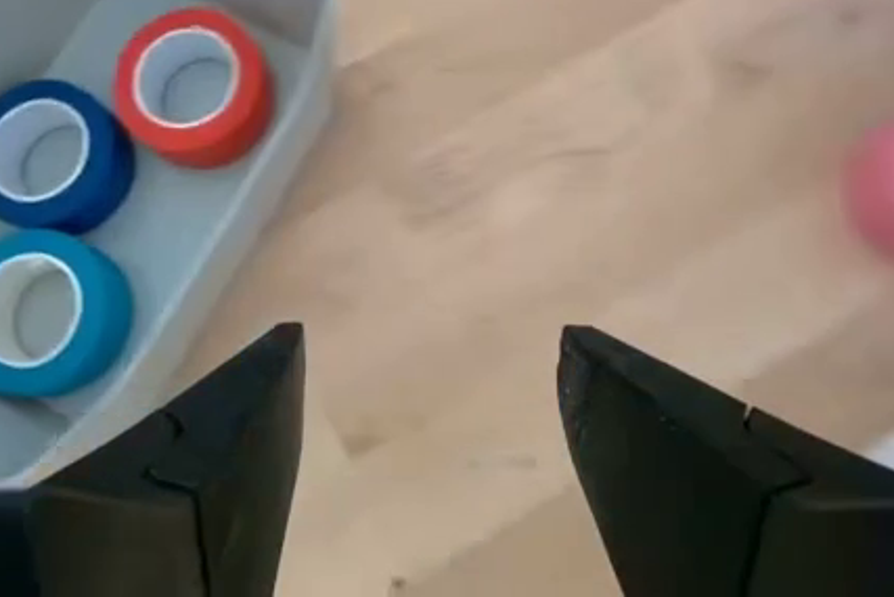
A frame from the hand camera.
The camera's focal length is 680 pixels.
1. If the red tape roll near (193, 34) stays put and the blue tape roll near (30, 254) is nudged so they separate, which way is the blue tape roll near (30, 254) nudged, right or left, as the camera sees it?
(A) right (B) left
(B) left
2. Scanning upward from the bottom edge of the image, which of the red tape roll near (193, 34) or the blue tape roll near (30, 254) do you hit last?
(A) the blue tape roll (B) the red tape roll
(B) the red tape roll
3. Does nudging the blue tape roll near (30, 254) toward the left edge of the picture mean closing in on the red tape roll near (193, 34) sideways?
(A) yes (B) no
(B) no
